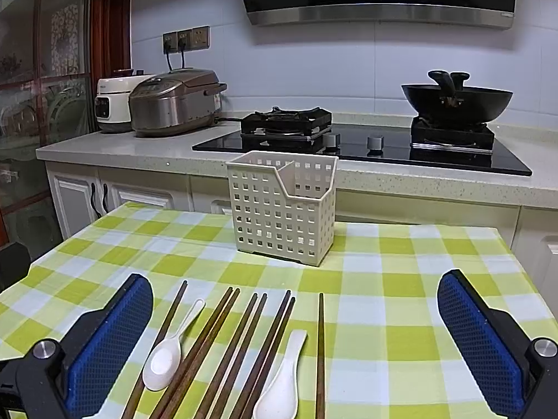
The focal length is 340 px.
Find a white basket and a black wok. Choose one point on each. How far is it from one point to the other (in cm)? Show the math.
White basket: at (283, 196), depth ≈ 47.6 cm
Black wok: at (446, 104), depth ≈ 71.4 cm
Gap across the image ≈ 41.1 cm
Depth gap = 71.4 - 47.6 = 23.8 cm
Total distance = √(gap across the image² + depth gap²) = √(41.1² + 23.8²) = 47.5 cm
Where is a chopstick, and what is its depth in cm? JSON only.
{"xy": [135, 396], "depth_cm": 25.3}
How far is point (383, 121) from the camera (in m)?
1.144
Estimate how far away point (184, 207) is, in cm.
84.8
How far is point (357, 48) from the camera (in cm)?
112.4
